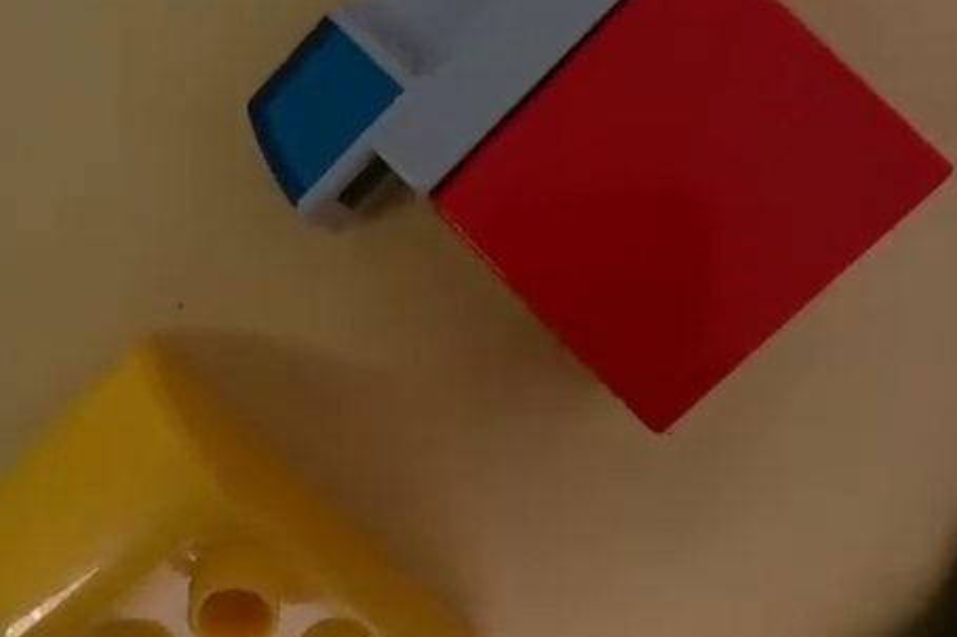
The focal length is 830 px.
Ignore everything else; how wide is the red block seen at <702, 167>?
Roughly 3.3 cm.

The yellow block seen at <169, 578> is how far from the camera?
Roughly 8.9 cm.

